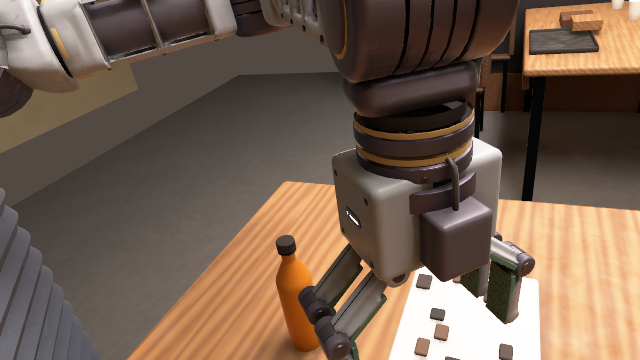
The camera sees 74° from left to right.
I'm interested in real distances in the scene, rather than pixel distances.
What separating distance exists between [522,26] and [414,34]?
3296 millimetres

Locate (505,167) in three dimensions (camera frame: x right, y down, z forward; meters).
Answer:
(1.126, -0.076, 2.576)

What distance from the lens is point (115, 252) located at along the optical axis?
238.8 centimetres

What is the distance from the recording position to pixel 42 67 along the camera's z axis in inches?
18.14

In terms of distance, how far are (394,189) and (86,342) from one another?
896 mm

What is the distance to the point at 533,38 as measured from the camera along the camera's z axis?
222.4 cm

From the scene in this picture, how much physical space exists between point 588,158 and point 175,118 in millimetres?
3601

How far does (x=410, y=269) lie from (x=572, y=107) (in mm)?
3433

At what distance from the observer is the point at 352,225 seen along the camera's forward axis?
0.815ft

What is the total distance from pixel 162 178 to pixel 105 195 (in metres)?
0.40

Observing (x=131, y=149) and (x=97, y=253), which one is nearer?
(x=97, y=253)

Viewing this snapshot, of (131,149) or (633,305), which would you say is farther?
(131,149)

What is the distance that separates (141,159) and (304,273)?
3.33 meters

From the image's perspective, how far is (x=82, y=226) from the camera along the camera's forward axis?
269.6 cm

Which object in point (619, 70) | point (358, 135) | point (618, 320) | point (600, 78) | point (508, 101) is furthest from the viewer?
point (508, 101)

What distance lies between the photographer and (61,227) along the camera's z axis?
8.935 ft

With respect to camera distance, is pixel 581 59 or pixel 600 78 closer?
pixel 581 59

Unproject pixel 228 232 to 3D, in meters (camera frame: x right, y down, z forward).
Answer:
(-0.517, 0.297, 2.399)

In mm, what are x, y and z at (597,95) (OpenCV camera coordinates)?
(1964, -598, 3004)

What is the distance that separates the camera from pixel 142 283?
6.944ft

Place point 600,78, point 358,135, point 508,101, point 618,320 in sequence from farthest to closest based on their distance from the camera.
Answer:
point 508,101 > point 600,78 > point 618,320 > point 358,135

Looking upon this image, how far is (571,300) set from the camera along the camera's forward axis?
23.81 inches

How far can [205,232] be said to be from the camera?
243.3 centimetres
